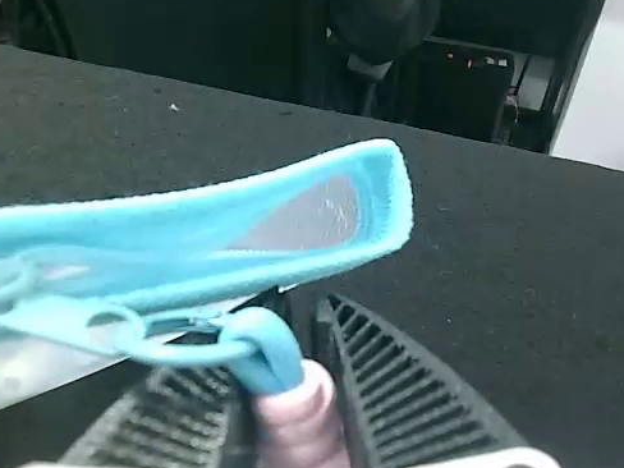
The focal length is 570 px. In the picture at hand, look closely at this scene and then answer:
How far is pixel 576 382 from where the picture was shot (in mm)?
258

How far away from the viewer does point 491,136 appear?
5.466 ft

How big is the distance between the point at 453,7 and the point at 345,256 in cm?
157.5

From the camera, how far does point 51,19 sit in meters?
0.675

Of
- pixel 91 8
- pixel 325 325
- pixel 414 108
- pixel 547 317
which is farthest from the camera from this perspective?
pixel 414 108

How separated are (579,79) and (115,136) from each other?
1505 mm

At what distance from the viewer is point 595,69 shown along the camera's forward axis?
1542mm

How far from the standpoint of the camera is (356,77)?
905mm

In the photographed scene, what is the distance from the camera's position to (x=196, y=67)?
715mm

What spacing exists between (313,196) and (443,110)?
1.597 metres

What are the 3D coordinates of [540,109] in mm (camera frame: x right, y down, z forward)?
(718, -392, 1750)

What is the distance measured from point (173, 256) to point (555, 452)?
0.191 meters

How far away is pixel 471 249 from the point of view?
330mm

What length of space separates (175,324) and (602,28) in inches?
66.46

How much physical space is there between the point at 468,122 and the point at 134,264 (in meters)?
1.640

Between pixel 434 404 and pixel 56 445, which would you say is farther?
pixel 56 445

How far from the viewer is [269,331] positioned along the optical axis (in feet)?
0.357

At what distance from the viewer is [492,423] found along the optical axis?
90 mm

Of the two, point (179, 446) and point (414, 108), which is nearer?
point (179, 446)

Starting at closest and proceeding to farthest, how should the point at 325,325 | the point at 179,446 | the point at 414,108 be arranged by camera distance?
the point at 179,446 < the point at 325,325 < the point at 414,108

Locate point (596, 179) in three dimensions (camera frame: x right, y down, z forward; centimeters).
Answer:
(20.3, -3.9, 39.6)

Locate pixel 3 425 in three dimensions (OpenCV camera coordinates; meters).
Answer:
(-0.120, 0.074, 0.240)
